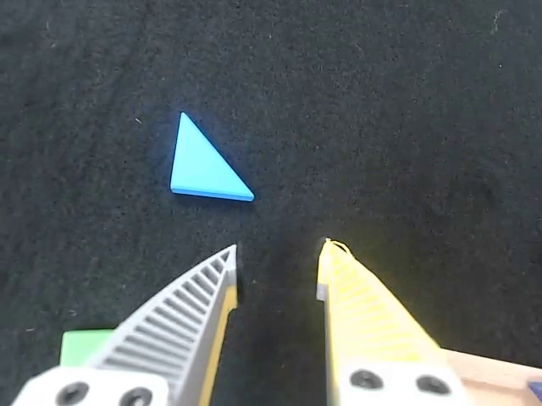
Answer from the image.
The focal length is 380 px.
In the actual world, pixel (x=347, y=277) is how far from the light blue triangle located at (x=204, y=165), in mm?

74 millimetres

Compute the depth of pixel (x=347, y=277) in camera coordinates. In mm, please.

119 millimetres

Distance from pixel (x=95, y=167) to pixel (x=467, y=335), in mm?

172 millimetres

